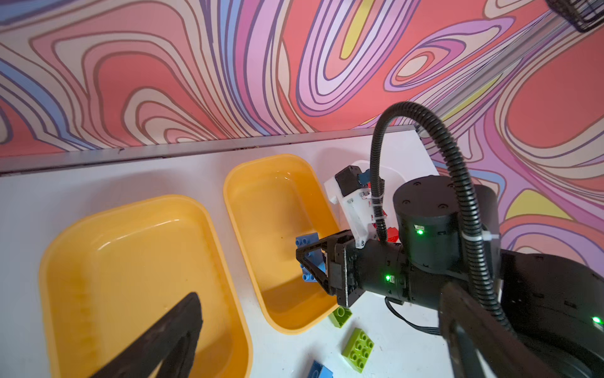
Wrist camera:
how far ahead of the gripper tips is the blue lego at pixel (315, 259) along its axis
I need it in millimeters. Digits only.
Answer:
171
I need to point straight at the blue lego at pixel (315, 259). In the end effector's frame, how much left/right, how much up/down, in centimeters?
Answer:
2.0 to the right; 14.1 down
